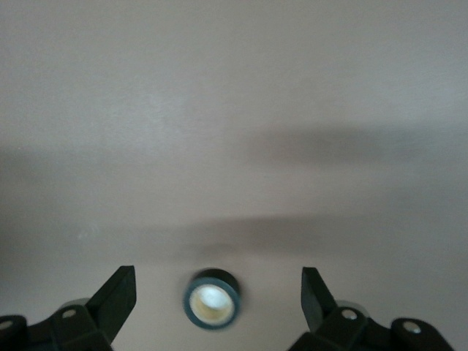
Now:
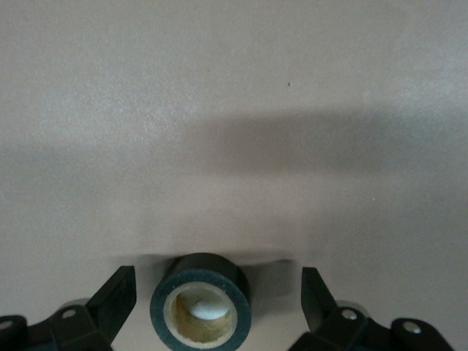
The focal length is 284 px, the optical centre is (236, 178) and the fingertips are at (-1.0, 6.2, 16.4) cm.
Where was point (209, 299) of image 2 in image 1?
[215, 294]
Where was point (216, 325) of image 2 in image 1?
[219, 310]
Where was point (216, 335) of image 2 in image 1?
[219, 315]
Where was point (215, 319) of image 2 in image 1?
[218, 306]
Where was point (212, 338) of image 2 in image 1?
[215, 317]
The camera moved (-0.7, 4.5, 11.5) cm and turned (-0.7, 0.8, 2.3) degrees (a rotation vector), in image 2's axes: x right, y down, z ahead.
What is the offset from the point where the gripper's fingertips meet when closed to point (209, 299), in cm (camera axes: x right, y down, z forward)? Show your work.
In image 1: (215, 294)
Lens distortion: small
Without the rotation = (215, 294) rotated by (0.7, -0.8, -2.3) degrees = (216, 291)
Parallax in y = 291 − 299 = -8 px, too small to triangulate
Depth ≈ 15.5 cm
Right of the camera = (x − centre x) × depth ÷ focal length = (209 − 236) × 15.5 ÷ 284 = -1.5 cm
Down from the camera = (y − centre y) × depth ÷ focal length = (299 − 178) × 15.5 ÷ 284 = 6.6 cm
From the fingertips = (right, down, depth) − fingertips = (-1.5, 6.6, 15.5) − (-1.0, 6.2, 16.4) = (-0.5, 0.4, -0.9) cm
Between the fingers? yes
